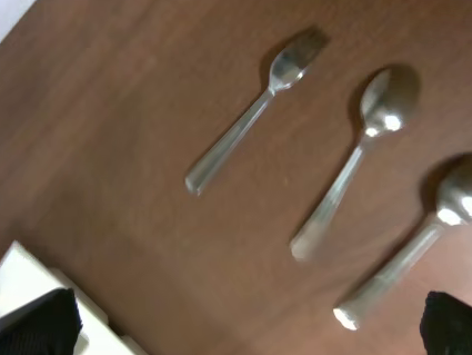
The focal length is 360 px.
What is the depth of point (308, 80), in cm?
32.1
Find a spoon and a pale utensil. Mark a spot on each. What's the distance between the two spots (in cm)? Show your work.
Spoon: pixel (468, 191), depth ≈ 29.7 cm
Pale utensil: pixel (290, 65), depth ≈ 32.3 cm
Difference across the image ≈ 18.3 cm
Depth difference = 32.3 − 29.7 = 2.6 cm
Straight-line distance = √(difference across the image² + depth difference²) = √(18.3² + 2.6²) = 18.5 cm
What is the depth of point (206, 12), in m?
0.338
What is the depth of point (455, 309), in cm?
8.1
